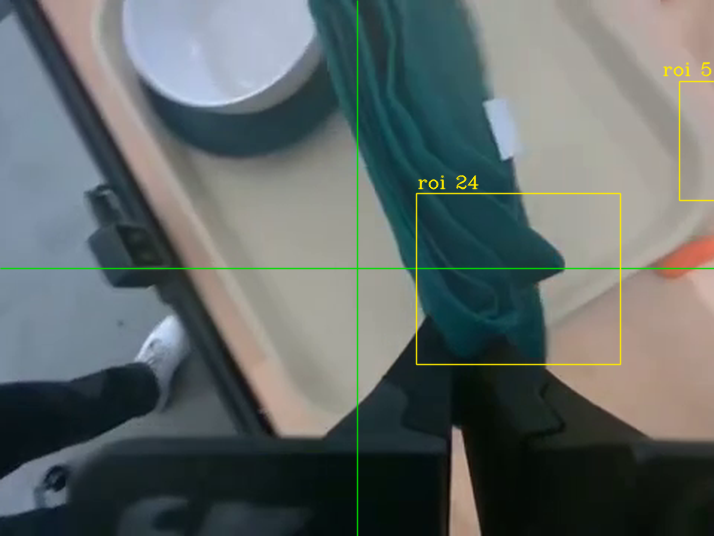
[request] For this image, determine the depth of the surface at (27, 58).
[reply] 1.331 m.
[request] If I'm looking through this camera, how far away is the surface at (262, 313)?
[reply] 0.390 m.
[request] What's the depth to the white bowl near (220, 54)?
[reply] 0.399 m.
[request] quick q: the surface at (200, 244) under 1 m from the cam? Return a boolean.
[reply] True
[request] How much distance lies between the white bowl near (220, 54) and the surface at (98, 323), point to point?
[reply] 1.003 m.
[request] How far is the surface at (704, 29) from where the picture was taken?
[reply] 0.344 m.
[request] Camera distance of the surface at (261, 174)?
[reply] 0.416 m.
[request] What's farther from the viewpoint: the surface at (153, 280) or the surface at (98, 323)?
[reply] The surface at (98, 323).
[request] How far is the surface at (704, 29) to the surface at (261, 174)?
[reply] 0.373 m.
